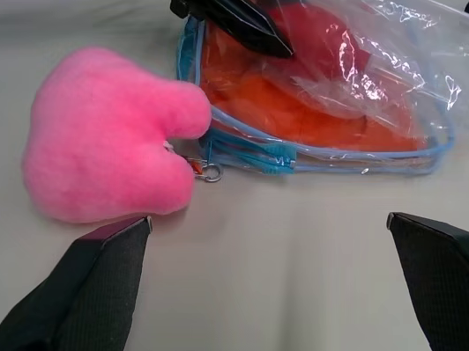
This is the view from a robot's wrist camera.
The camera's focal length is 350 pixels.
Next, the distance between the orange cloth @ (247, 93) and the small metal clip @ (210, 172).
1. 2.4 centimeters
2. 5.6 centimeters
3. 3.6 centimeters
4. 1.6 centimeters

2

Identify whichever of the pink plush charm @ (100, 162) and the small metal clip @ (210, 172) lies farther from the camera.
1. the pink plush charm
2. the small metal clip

2

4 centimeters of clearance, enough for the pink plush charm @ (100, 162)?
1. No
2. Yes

1

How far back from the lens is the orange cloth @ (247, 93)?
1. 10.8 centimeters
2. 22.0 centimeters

2

